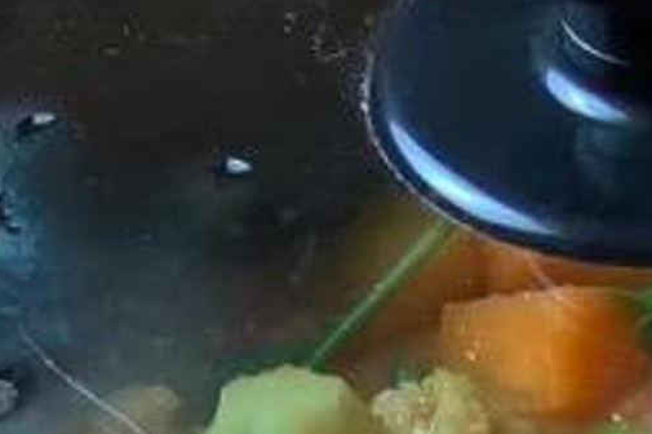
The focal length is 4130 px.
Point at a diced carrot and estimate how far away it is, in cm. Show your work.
Location: (550, 350)
Edge pixels: (439, 333), (646, 364)
Apparent size = √((646 - 439)² + (364 - 333)²) = 209 px
Actual size ≈ 3.4 cm
Distance from the camera = focal length × actual size / apparent size = 4130 × 3.4 / 209 = 67.2 cm
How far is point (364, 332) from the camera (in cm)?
68.9
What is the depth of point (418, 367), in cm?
68.4
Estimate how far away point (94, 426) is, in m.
0.668
